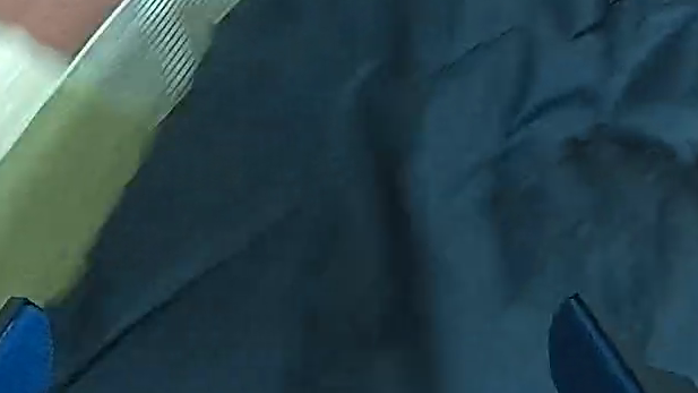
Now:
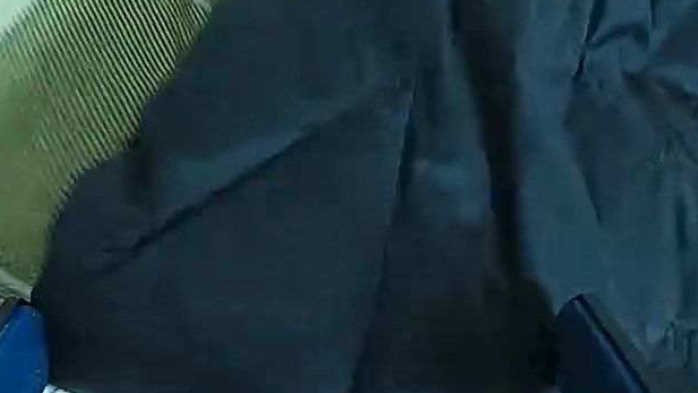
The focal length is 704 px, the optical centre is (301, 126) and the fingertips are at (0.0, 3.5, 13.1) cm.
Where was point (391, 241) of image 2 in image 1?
[293, 358]
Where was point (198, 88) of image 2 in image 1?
[137, 219]
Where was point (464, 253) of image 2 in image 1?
[360, 360]
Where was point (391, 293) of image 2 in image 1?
out of view
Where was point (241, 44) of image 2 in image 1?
[177, 174]
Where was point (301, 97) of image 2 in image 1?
[228, 217]
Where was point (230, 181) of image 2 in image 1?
[159, 304]
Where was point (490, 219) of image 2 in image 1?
[387, 323]
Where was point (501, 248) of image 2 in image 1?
[399, 348]
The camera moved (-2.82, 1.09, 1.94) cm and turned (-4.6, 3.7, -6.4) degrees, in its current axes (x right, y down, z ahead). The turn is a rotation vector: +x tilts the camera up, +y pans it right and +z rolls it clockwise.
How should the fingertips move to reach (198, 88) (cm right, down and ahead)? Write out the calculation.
Same point in image 1: (137, 219)
Lens distortion: small
With the camera's turn undone = (137, 219) rotated by (4.6, -3.7, 6.4) degrees = (83, 142)
Shift in x = 83 - 198 = -115 px
Pixels from centre = 83 - 301 = -218 px
Depth = (focal length · move right - pixels from centre · move ahead) / shift = (704 · (-2.82) - (-218) · 1.94) / (-115) = (-1985.28 - (-422.92)) / (-115) = -1562.36 / (-115) = 13.6 cm
Right of the camera = (x - centre x) · depth / focal length = (198 - 301) · 13.6 / 704 = -2.0 cm
Down from the camera = (y - centre y) · depth / focal length = (88 - 126) · 13.6 / 704 = -0.7 cm
Offset = (right, down, depth) - fingertips = (-2.0, -0.7, 13.6) - (0.0, 3.5, 13.1) = (-2.0, -4.2, 0.5) cm
If I closed now, would that point be between the fingertips? no
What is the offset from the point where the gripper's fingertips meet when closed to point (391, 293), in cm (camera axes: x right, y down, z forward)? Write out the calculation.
Same point in image 1: out of view, so can't triangulate
Depth ≈ 12.6 cm
Right of the camera = (x - centre x) · depth / focal length = (391 - 301) · 12.6 / 704 = 1.6 cm
Down from the camera = (y - centre y) · depth / focal length = (293 - 126) · 12.6 / 704 = 3.0 cm
Offset = (right, down, depth) - fingertips = (1.6, 3.0, 12.6) - (0.0, 3.5, 13.1) = (1.6, -0.5, -0.5) cm
If I closed now, would that point be between the fingertips? yes
